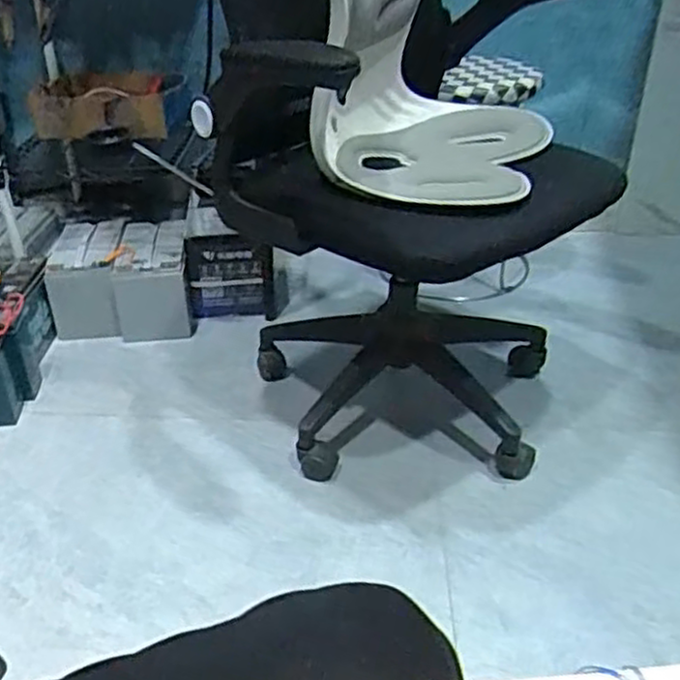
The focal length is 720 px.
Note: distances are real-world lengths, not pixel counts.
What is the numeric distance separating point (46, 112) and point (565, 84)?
119.5 centimetres

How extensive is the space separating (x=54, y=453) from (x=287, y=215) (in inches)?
24.16

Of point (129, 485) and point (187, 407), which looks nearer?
point (129, 485)

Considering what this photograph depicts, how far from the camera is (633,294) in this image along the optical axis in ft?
5.497

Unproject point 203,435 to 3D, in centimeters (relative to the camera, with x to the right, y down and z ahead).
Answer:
(-24.6, 17.1, 125.7)

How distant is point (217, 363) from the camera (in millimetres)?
1437

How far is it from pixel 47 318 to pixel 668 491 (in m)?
1.220

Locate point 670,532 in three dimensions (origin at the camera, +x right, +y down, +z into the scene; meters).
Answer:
(0.455, 0.272, 1.082)

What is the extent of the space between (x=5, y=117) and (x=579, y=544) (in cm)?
163.1

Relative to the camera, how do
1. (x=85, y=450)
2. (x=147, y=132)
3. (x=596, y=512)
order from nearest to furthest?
1. (x=596, y=512)
2. (x=85, y=450)
3. (x=147, y=132)

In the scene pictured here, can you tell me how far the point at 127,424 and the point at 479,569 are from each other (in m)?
0.672

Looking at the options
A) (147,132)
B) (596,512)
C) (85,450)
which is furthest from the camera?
(147,132)

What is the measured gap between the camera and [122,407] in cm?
136.3

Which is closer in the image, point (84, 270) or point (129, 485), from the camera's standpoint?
point (129, 485)

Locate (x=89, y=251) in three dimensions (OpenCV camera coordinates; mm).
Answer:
(-559, -195, 1548)

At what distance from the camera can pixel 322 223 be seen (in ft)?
3.363

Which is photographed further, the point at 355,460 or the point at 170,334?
the point at 170,334

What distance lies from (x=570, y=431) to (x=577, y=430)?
1.3 cm

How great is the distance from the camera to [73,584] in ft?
3.191

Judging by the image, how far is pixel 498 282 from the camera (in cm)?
167.4

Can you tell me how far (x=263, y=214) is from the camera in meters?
1.067

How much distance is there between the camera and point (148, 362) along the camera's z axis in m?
1.477

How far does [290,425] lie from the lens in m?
1.236
